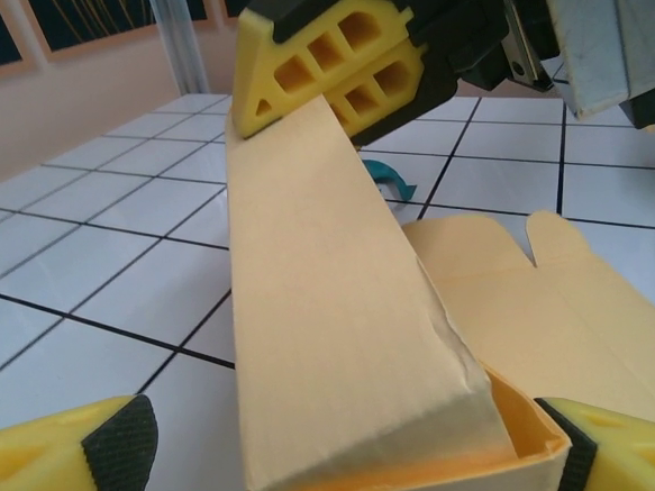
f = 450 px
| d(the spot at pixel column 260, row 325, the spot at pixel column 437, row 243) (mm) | 245 |
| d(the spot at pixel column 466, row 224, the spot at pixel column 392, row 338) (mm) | 275 |
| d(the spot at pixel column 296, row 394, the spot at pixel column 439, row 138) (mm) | 457 |
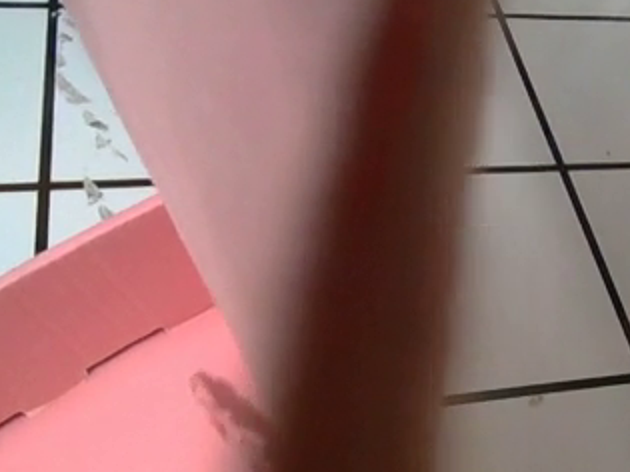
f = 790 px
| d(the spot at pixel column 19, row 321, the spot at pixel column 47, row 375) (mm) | 22 |
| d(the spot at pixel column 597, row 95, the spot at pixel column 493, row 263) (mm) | 118 |
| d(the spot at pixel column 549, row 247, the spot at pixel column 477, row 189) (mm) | 37 |
